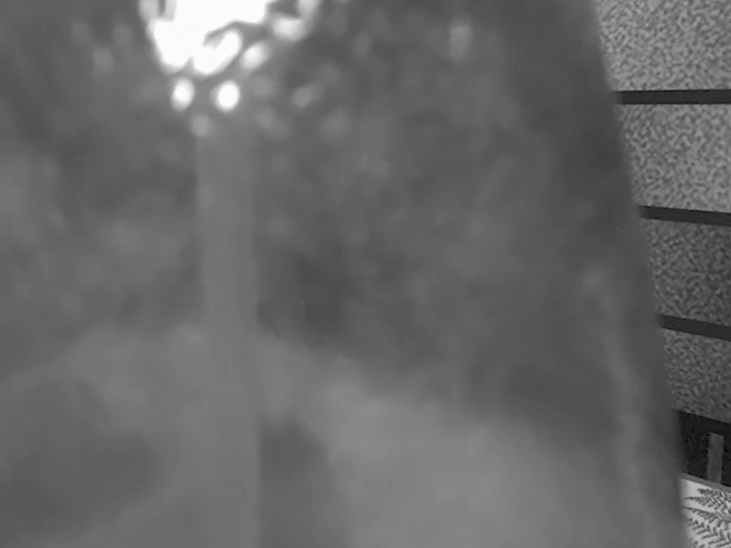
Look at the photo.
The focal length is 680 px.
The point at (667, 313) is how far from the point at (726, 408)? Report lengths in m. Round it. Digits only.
0.09
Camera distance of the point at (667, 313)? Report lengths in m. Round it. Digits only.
0.64
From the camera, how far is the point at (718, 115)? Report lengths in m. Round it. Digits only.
0.56
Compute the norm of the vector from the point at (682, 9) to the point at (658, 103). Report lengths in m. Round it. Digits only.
0.07
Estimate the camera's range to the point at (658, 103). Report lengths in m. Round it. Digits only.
0.59
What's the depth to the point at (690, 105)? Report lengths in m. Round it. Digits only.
0.57
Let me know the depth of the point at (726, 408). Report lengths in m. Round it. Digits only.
0.63
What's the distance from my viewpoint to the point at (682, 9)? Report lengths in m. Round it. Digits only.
0.55
